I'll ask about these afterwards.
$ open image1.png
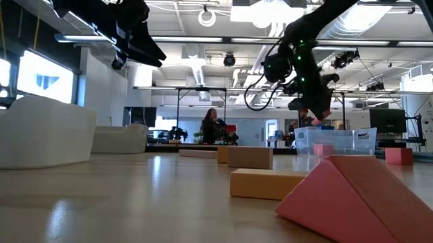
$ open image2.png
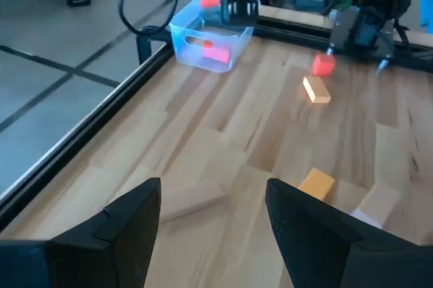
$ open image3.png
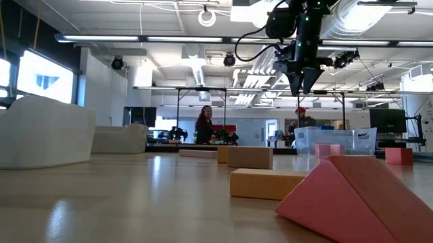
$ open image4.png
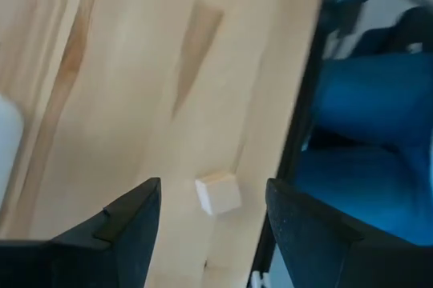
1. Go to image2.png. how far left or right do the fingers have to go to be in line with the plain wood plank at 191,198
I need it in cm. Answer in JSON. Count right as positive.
{"right_cm": -1.5}
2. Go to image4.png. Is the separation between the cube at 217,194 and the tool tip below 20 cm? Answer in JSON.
{"value": true}
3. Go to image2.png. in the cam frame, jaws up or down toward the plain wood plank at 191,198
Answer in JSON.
{"value": "down"}
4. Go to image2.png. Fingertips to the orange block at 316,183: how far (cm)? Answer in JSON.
{"value_cm": 25.7}
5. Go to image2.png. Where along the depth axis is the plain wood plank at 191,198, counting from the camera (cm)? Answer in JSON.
{"value_cm": 32.9}
